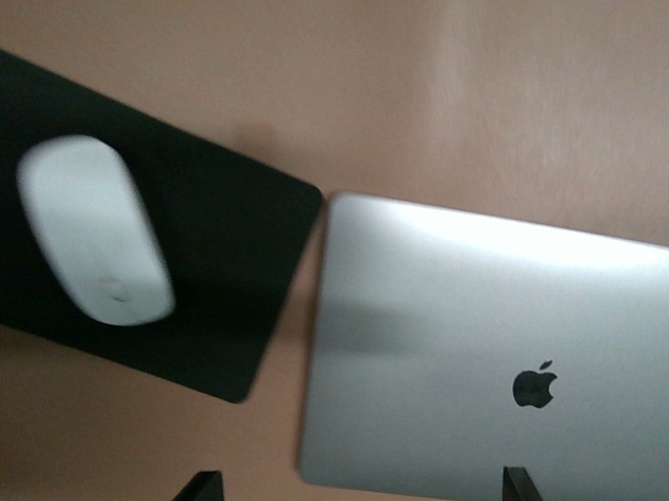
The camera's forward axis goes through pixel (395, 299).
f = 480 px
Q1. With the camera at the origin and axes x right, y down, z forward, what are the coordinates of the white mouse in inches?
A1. (-7.0, -2.1, 10.5)

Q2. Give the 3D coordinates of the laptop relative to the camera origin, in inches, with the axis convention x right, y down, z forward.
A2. (2.4, 1.2, 12.6)

